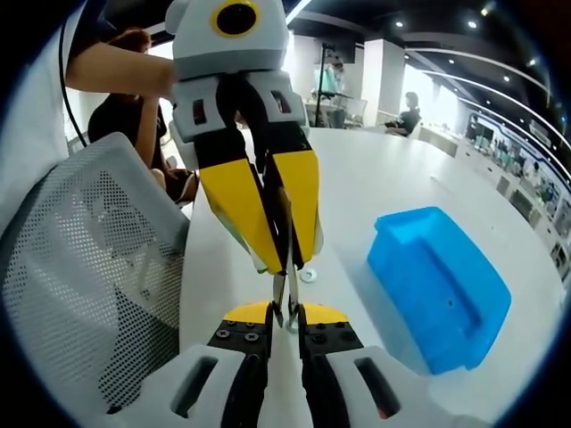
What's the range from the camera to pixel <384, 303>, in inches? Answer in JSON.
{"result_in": 5.8}
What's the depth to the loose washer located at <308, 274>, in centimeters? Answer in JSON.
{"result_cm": 17.7}
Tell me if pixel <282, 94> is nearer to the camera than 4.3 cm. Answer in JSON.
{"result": false}
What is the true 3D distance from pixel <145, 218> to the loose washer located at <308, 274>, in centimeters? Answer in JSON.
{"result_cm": 19.5}
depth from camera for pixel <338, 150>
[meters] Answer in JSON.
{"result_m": 0.484}
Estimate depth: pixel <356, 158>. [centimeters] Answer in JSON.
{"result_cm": 44.3}
